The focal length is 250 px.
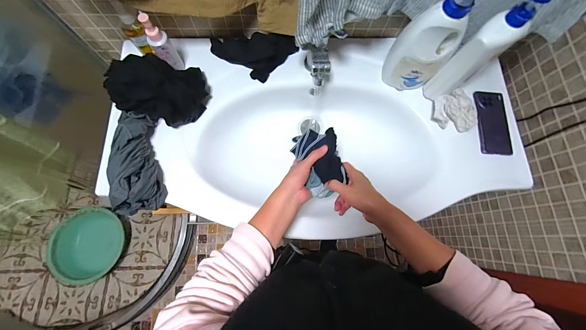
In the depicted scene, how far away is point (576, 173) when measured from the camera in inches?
24.39

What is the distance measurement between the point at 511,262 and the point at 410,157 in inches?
21.45

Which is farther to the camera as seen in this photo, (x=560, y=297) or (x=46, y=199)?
(x=560, y=297)

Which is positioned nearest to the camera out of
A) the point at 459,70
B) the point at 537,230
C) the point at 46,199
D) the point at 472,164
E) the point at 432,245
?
the point at 432,245

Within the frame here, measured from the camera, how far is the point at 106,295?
130.4 cm

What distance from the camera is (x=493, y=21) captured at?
1.529 feet

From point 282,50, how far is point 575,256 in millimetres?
885

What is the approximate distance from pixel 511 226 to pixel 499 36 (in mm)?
628

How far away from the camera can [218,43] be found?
0.658 m

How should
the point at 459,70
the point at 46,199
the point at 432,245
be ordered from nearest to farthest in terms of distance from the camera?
the point at 432,245 < the point at 46,199 < the point at 459,70

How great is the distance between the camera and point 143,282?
1308mm

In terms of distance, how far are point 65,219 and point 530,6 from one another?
1.919 meters

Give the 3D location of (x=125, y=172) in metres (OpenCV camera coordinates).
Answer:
(-0.329, 0.014, 0.497)

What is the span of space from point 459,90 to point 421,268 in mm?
454

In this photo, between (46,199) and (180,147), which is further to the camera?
(180,147)

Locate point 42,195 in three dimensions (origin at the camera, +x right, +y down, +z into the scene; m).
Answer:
(-0.425, 0.051, 0.431)

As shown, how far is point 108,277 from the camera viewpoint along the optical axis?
131.9 cm

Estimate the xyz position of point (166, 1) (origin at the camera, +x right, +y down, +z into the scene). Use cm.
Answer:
(-25.5, -32.8, 50.9)

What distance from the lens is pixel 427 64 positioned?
55.6cm

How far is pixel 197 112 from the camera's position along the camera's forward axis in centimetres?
62.8

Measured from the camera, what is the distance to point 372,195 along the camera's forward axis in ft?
1.395

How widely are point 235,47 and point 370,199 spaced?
1.656 ft
